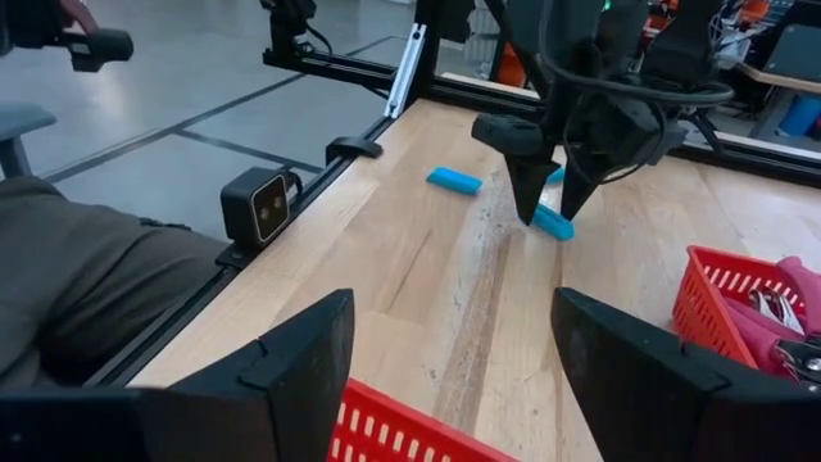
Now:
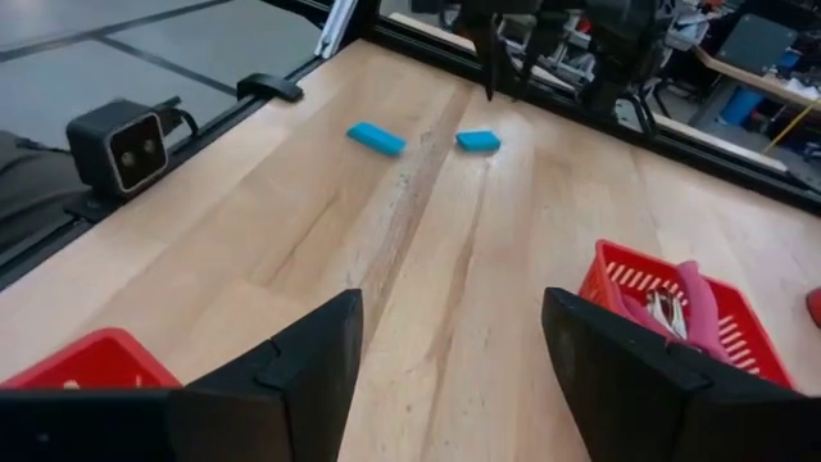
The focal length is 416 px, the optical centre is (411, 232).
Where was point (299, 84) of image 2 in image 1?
[377, 141]
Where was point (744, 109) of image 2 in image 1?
[808, 118]
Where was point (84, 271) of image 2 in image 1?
[240, 308]
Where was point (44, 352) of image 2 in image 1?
hidden
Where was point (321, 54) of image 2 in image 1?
[390, 115]
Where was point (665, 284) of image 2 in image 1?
[767, 283]
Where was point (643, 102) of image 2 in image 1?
[705, 120]
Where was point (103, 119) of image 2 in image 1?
[247, 183]
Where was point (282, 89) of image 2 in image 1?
[365, 147]
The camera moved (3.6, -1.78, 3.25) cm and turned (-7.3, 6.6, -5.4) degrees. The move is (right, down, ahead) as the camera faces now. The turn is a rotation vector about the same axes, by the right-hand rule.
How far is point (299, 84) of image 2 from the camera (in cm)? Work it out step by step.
Same point in image 1: (377, 141)
Lens distortion: small
Corrected for the turn = (377, 141) rotated by (7.3, -6.6, 5.4) degrees = (338, 76)
Disparity in x = 338 - 299 = 39 px
Pixels from centre = 338 - 411 = -73 px
Depth = (focal length * move right - pixels from centre * move ahead) / disparity = (416 * 3.6 - (-73) * 3.25) / 39 = (1497.6 - (-237.25)) / 39 = 1734.85 / 39 = 44.5 cm
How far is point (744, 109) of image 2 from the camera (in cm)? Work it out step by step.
Same point in image 1: (808, 118)
Lens distortion: small
Corrected for the turn = (808, 118) rotated by (7.3, -6.6, 5.4) degrees = (747, 107)
Disparity in x = 747 - 744 = 3 px, too small to triangulate
Estimated depth ≈ 329.1 cm
